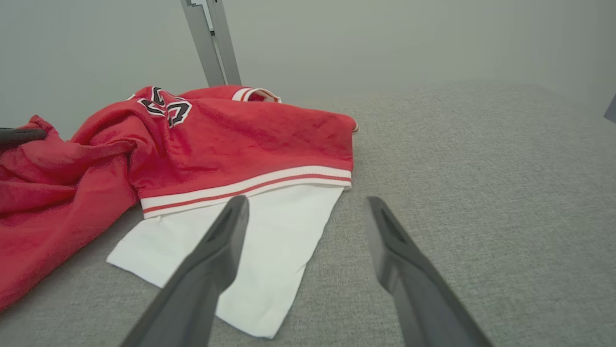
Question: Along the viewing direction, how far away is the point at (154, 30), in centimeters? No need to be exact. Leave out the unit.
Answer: 58

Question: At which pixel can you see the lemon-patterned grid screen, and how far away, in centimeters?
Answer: not in the image

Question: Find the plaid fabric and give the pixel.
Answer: no plaid fabric visible

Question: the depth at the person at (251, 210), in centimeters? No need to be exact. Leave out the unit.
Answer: not in frame

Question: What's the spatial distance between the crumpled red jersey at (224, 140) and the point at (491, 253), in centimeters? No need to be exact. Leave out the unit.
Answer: 21

